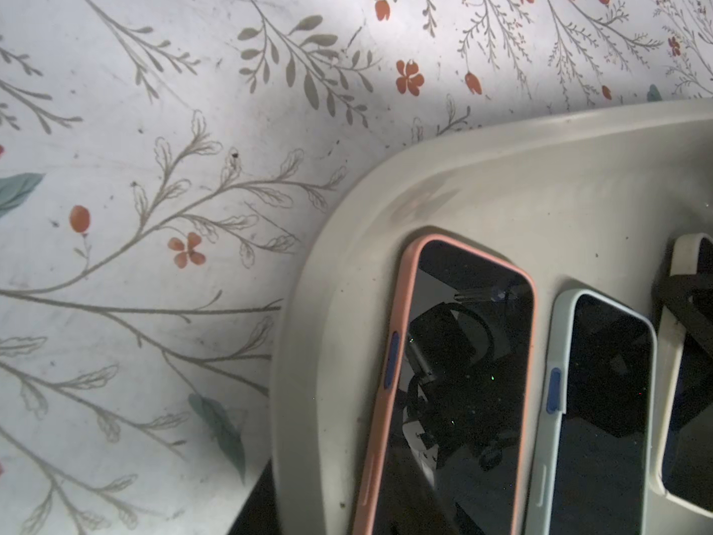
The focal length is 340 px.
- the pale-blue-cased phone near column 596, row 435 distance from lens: 17.0 cm
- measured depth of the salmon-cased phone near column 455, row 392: 13.6 cm
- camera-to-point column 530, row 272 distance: 17.3 cm
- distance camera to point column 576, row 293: 17.4 cm
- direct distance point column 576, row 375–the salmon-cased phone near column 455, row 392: 7.3 cm
